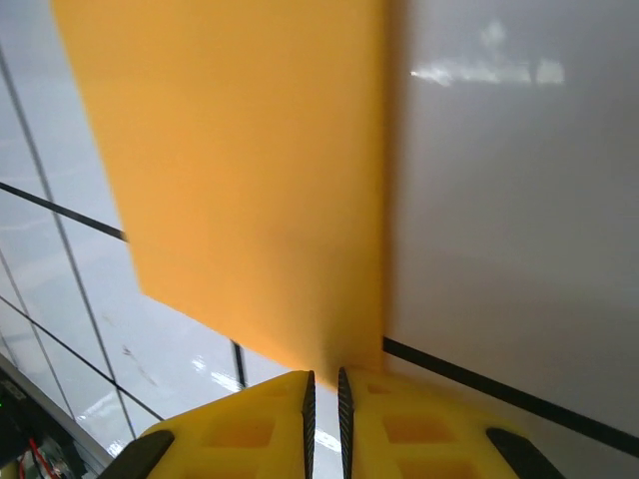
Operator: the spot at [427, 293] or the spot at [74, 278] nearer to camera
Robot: The spot at [427, 293]
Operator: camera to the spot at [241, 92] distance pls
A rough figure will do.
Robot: 79 mm
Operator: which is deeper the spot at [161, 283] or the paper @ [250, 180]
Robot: The spot at [161, 283]
